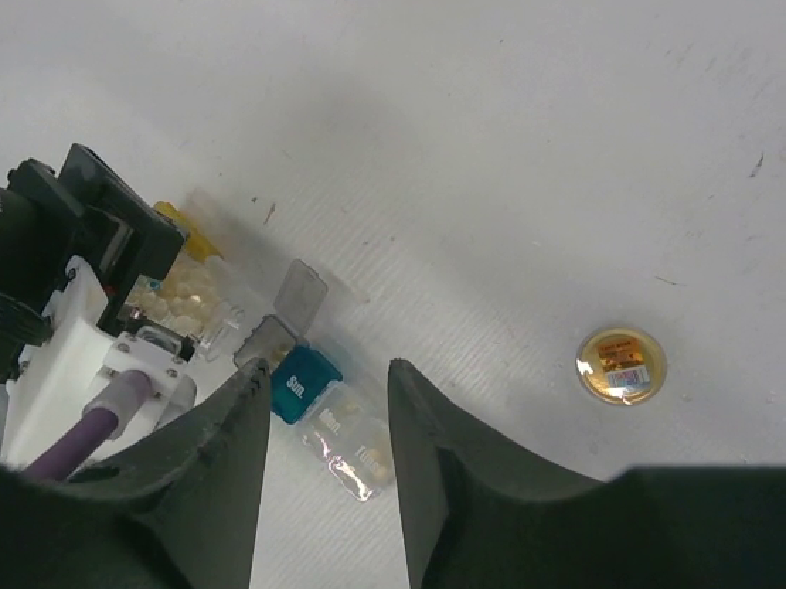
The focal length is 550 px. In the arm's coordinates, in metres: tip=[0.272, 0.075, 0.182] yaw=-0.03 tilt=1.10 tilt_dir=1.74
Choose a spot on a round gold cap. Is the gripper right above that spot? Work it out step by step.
Round gold cap: at (621, 366)
Spot straight below the gripper: (444, 389)
Gap right in the picture ≈ 0.087 m
Gap up in the picture ≈ 0.011 m
Picture right, in the arm's axes = (cos(yaw), sin(yaw)) = (cos(-0.03), sin(-0.03)) = (1.000, -0.030)
Picture up, in the arm's axes = (-sin(yaw), cos(yaw)) = (0.030, 1.000)
Move = gap right * picture right + gap up * picture up = 0.087 * (1.000, -0.030) + 0.011 * (0.030, 1.000) = (0.087, 0.008) m
Goal = tip + move = (0.272, 0.075) + (0.087, 0.008) = (0.359, 0.083) m
Distance to move = sqrt(0.087^2 + 0.008^2) = 0.087 m
Lined up (within 0.02 m)? 0.087 >= 0.02, so no
